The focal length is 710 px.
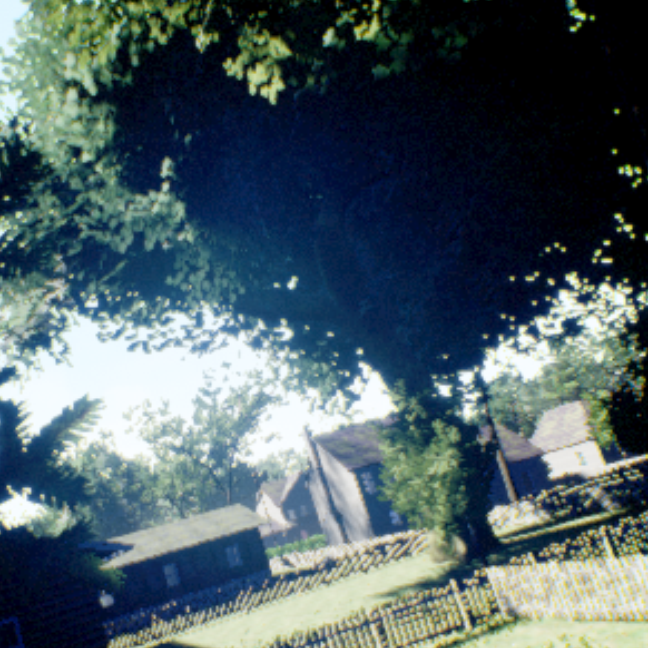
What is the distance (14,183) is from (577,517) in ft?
131

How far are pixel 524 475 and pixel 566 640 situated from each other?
6312 cm

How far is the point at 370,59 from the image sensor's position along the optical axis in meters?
26.3

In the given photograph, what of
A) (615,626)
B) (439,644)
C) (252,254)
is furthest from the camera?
(252,254)

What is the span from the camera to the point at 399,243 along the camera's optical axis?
30002 mm

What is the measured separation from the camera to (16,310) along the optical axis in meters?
34.4

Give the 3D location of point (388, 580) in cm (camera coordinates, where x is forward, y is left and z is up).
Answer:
(3379, -288, -1232)

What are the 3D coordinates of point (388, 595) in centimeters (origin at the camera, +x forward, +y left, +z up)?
(2930, -250, -1135)

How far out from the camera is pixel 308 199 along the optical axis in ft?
119

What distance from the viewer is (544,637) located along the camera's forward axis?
15579mm

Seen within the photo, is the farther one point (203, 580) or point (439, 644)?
point (203, 580)

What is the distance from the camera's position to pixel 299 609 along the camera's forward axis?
32112 mm

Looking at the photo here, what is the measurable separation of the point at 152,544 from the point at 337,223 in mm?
31776

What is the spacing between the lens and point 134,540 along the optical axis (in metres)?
53.0

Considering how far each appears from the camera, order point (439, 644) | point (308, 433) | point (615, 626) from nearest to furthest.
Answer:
point (615, 626), point (439, 644), point (308, 433)

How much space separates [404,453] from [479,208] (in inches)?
573

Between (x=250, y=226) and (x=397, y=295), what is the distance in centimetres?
778

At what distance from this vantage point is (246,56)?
11035mm

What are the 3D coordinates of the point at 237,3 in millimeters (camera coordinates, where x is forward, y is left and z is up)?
(10157, 1283, 4336)

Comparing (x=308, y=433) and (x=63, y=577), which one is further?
(x=308, y=433)

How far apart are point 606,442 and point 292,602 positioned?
44189 millimetres

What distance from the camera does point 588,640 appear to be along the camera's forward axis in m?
14.5

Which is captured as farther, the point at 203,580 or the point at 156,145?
the point at 203,580
